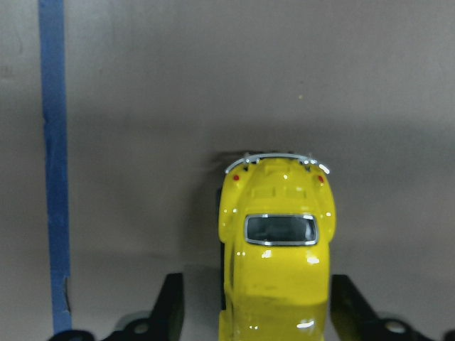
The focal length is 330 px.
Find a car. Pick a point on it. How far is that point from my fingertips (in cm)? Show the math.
Where the fingertips would meet: at (254, 289), depth ≈ 16.0 cm
Car: at (277, 216), depth ≈ 12.3 cm
Forward = object depth - fingertip depth = 12.3 - 16.0 = -3.7 cm
Right of the fingertips ≈ 0.6 cm
Down from the fingertips ≈ -4.1 cm
Straight-line distance = sqrt(forward^2 + right^2 + down^2) = sqrt((-3.7)^2 + 0.6^2 + (-4.1)^2) = 5.6 cm
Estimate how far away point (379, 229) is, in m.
0.155
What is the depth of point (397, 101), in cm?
13.9
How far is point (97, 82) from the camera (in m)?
0.140
